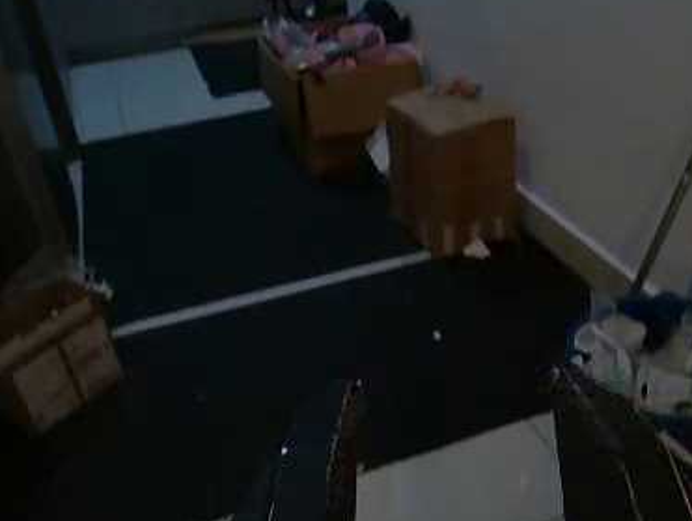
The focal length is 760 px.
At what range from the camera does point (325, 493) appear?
0.277 feet

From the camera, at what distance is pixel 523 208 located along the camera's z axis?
1.82m

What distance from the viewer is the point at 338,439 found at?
9.3cm

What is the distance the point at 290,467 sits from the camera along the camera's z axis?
8.5cm

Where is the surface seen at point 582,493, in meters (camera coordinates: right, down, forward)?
(0.028, 0.027, 0.088)

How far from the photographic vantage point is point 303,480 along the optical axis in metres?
0.08

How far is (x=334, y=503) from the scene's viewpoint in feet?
0.29

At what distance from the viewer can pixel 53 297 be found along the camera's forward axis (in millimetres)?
1420

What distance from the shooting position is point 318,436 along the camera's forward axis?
0.306 feet

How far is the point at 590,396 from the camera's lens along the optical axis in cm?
10.2
